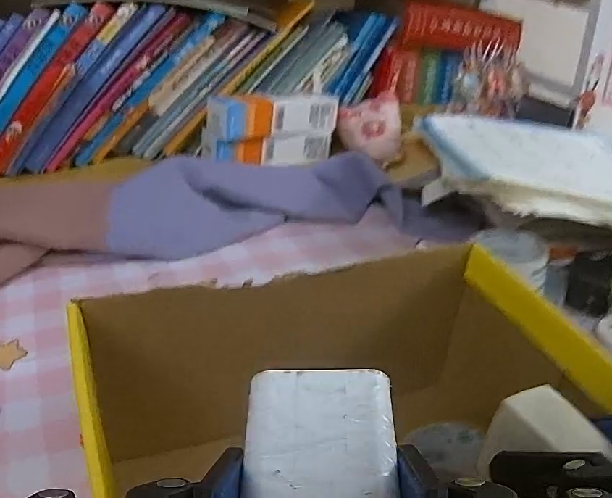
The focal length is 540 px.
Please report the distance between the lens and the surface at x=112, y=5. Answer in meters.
Close to 0.541 meters.
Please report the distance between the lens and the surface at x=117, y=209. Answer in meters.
Close to 0.487 meters.
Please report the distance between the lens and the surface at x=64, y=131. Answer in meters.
Close to 0.576 meters.
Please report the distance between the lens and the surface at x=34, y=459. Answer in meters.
Close to 0.290 meters.
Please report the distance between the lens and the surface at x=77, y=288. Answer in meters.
Close to 0.455 meters.
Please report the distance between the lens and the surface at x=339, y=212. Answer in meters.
Close to 0.618 meters.
